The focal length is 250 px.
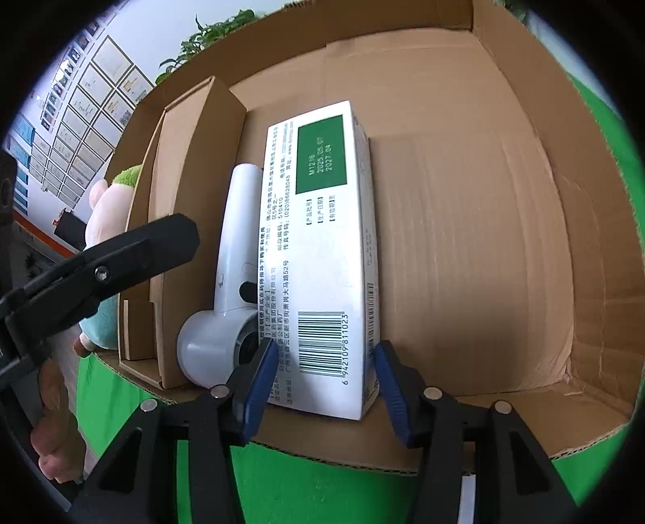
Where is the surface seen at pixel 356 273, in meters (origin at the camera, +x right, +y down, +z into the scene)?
(0.014, -0.002, 0.106)

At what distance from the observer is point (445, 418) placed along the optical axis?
2.38 inches

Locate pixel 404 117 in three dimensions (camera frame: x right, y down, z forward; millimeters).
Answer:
(63, -123, 153)

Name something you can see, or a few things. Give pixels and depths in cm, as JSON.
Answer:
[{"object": "white medicine box", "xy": [323, 258], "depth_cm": 11.3}, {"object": "white hair dryer", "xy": [230, 282], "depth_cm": 13.5}, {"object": "open cardboard box", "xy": [504, 242], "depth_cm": 11.8}]

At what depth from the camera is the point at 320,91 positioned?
0.609ft

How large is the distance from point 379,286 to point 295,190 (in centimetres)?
7.5

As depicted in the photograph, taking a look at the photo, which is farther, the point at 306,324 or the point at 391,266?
the point at 391,266

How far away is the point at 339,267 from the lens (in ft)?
0.358

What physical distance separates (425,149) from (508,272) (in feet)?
0.325

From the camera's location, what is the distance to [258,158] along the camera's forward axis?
0.662 ft

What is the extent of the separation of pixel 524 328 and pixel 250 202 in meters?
0.186

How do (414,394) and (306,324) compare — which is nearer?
(414,394)

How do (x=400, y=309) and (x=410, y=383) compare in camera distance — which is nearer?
(x=410, y=383)

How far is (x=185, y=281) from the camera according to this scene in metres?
0.147

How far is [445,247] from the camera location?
13.6 cm

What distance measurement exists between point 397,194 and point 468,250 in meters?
0.058

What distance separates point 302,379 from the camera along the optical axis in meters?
0.111

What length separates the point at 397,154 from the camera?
153 mm
